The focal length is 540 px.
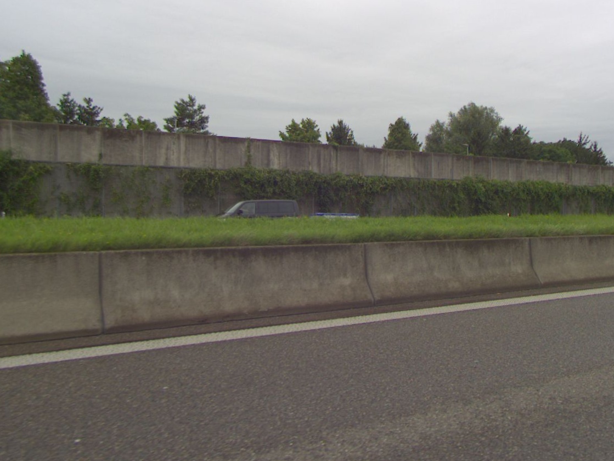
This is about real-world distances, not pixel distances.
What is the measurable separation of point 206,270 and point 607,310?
5217 millimetres

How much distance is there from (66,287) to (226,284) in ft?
5.73

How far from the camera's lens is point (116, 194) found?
110 feet

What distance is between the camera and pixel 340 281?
7377mm

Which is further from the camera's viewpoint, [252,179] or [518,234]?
[252,179]

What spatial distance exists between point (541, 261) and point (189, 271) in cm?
632

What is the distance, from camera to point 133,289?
6.00 m

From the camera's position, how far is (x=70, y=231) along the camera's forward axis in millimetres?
6887

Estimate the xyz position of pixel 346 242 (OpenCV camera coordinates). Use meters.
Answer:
(0.54, 0.15, 7.42)

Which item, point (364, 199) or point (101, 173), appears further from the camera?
point (364, 199)

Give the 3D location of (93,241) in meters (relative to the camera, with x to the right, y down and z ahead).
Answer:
(-2.35, 0.11, 5.97)

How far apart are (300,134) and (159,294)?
37.5 metres

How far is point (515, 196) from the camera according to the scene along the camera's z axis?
52030 mm

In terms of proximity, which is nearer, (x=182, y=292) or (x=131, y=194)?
(x=182, y=292)

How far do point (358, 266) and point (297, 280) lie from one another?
0.97 m

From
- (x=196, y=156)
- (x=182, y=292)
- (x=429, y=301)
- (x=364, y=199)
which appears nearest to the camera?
(x=182, y=292)

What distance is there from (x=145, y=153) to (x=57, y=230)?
29.5 m

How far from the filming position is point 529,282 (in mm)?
9059

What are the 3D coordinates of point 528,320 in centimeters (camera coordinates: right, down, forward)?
(266, 103, 657)

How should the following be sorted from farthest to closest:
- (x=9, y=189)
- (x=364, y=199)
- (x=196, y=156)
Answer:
(x=364, y=199)
(x=196, y=156)
(x=9, y=189)

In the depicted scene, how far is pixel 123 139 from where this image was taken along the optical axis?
34.0 meters

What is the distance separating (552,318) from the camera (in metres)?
6.55

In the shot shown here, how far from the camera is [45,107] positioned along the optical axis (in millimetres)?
34838
